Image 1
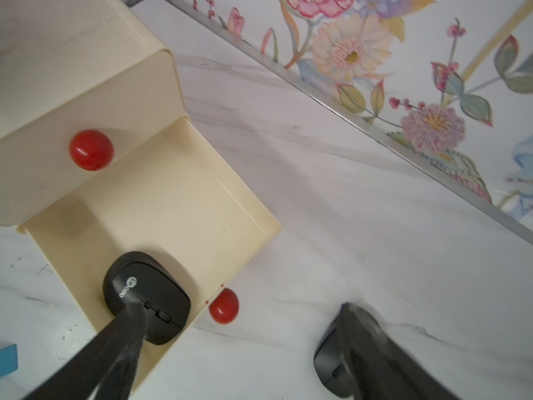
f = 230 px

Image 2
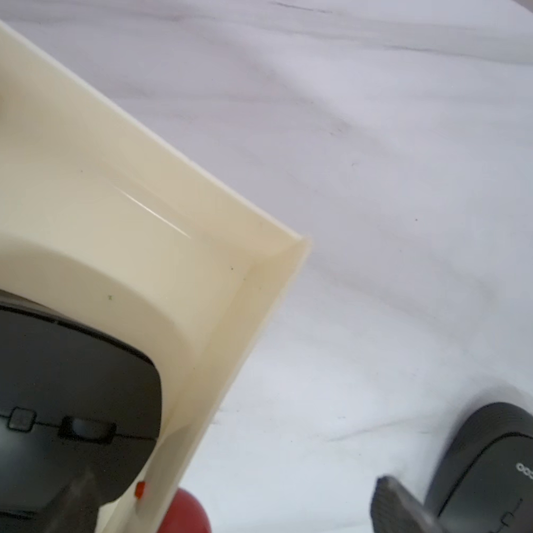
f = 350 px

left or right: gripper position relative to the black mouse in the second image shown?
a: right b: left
b
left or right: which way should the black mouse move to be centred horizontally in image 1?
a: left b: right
b
